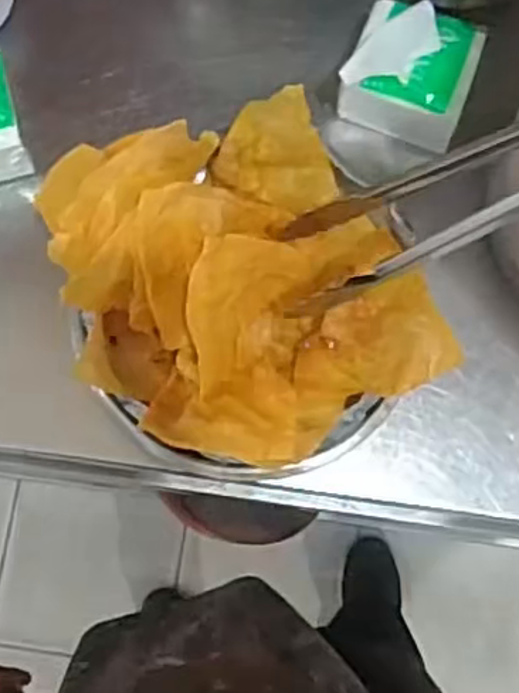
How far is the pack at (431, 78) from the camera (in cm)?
70.3
